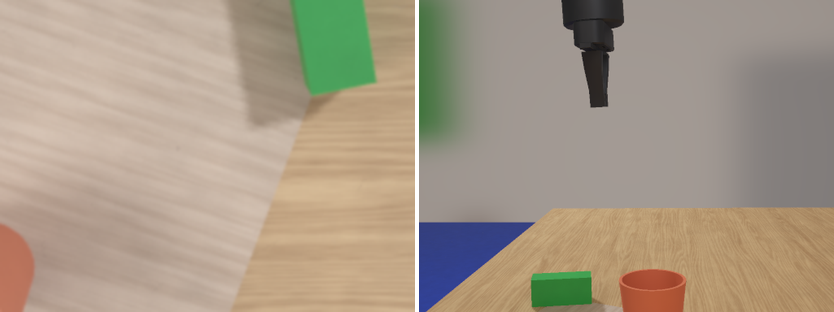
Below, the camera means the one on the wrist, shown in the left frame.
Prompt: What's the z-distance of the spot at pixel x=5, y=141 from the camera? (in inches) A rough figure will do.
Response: around 16 inches

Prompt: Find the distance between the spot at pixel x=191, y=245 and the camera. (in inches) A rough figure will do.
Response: around 17 inches

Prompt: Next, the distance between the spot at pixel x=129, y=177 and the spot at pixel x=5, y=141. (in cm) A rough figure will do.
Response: around 6 centimetres

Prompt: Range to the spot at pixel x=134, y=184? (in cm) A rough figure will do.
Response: around 42 centimetres

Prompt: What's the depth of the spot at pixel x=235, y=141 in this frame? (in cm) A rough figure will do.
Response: around 41 centimetres

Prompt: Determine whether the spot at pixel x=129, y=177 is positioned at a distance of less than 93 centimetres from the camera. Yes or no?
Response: yes

